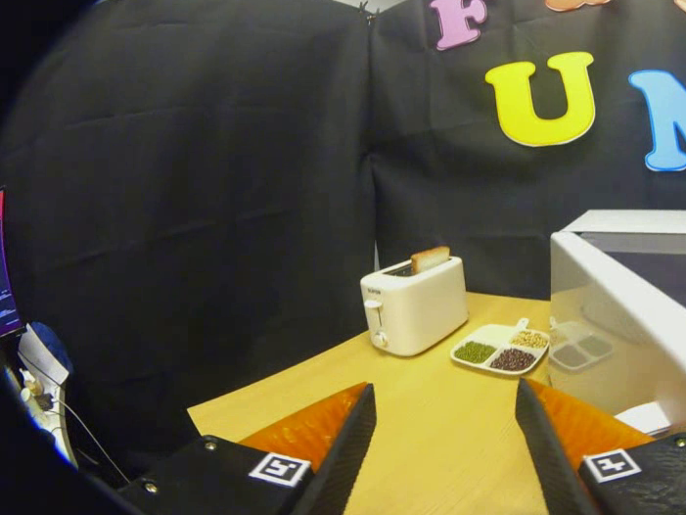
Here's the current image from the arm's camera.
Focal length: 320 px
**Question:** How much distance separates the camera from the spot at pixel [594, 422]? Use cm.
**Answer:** 7.2

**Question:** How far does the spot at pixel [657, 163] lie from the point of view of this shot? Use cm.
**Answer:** 40.9

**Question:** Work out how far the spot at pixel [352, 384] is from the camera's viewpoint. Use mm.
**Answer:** 481

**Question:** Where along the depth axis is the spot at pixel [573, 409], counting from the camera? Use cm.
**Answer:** 8.5

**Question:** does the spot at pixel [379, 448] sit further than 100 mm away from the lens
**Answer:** Yep

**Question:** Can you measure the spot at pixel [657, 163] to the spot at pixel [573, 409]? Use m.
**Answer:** 0.723

